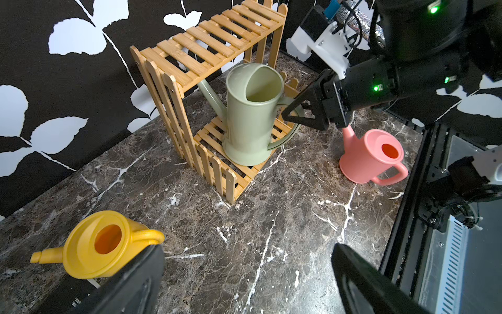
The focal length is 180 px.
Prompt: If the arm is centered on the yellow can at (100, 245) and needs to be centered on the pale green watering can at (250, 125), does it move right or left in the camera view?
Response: right

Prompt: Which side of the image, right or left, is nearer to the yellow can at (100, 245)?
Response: left

